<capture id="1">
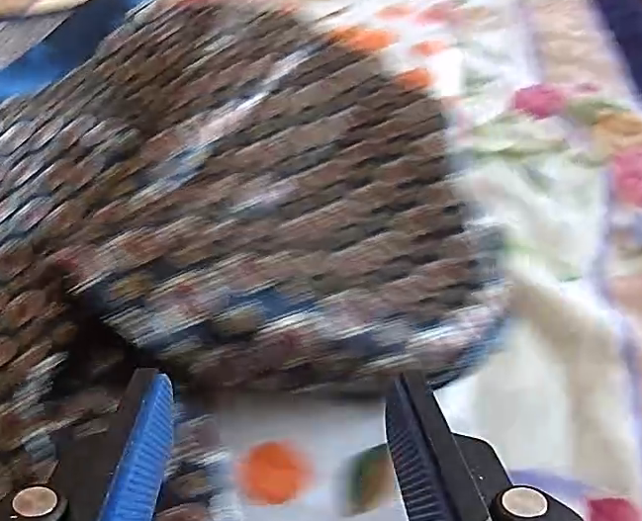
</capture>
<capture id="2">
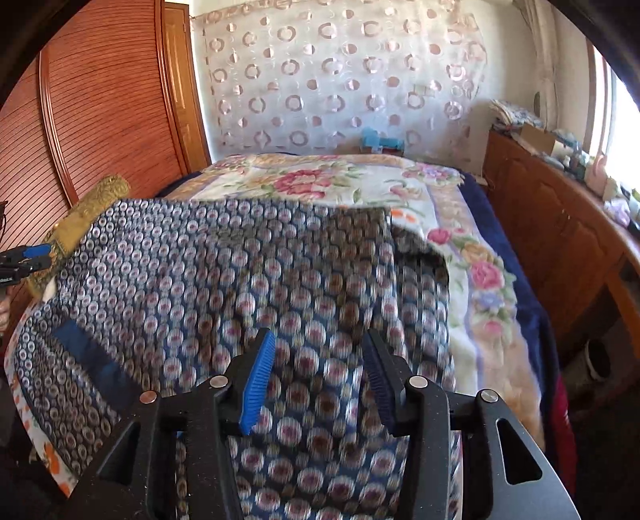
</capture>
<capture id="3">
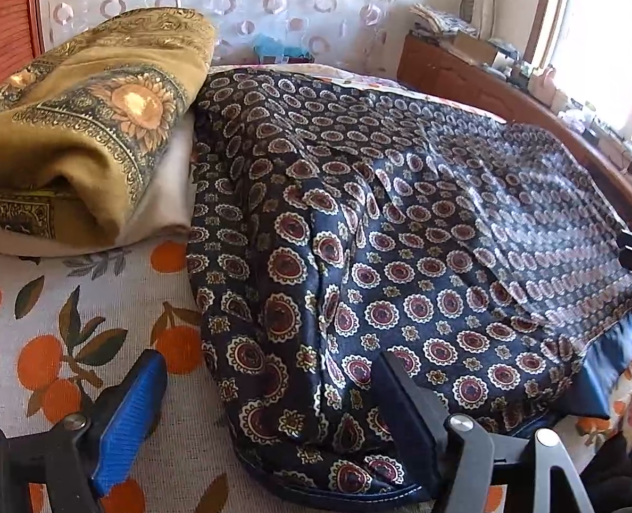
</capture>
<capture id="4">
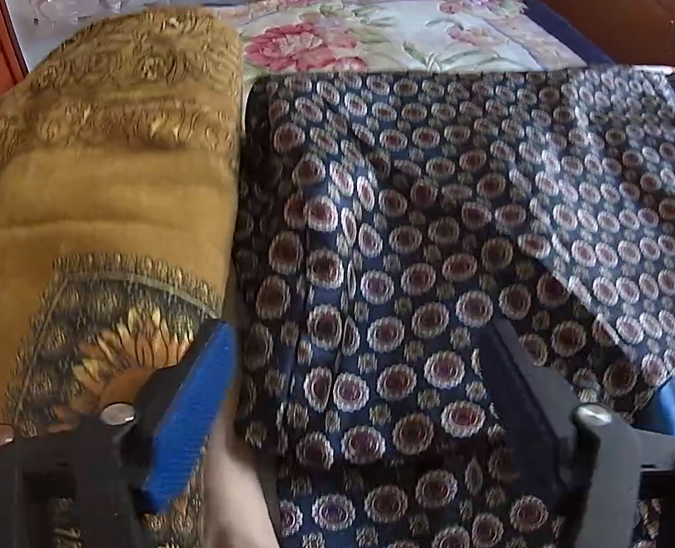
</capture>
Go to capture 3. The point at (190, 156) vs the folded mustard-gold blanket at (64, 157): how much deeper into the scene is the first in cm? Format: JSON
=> {"estimate_cm": 9.4}
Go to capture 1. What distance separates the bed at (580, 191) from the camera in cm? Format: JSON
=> {"estimate_cm": 67.5}
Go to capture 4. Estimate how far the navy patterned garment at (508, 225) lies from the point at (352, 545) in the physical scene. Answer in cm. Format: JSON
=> {"estimate_cm": 16.3}
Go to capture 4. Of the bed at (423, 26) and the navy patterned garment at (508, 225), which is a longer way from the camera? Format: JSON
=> {"estimate": "bed"}
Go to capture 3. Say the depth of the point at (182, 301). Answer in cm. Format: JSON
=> {"estimate_cm": 13.1}
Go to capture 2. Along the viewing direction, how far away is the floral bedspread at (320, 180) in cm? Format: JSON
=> {"estimate_cm": 109.8}
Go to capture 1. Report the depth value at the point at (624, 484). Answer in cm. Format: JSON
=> {"estimate_cm": 40.1}
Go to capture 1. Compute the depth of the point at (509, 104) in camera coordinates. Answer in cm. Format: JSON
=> {"estimate_cm": 82.4}
